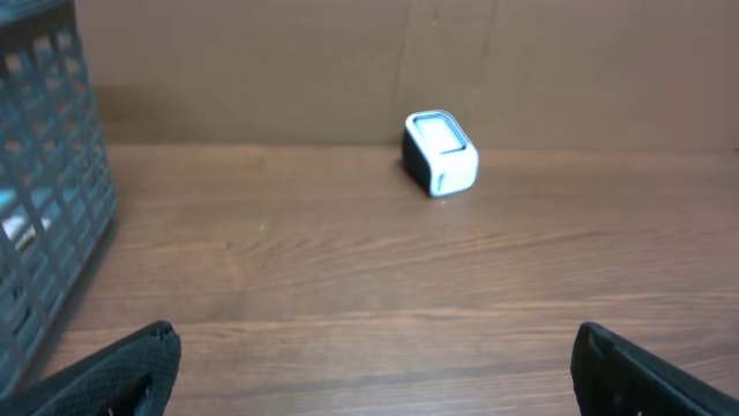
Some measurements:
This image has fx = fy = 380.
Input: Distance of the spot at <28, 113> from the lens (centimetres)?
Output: 27.7 centimetres.
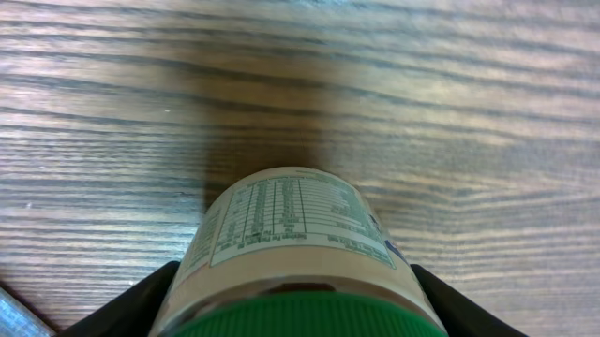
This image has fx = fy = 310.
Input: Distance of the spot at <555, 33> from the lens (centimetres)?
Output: 9.6 centimetres.
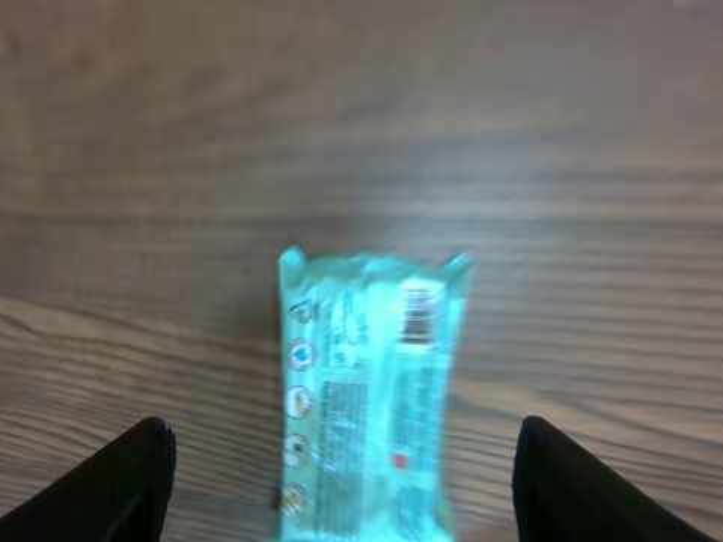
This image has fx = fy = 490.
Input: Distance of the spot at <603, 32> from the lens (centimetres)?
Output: 22.7 centimetres.
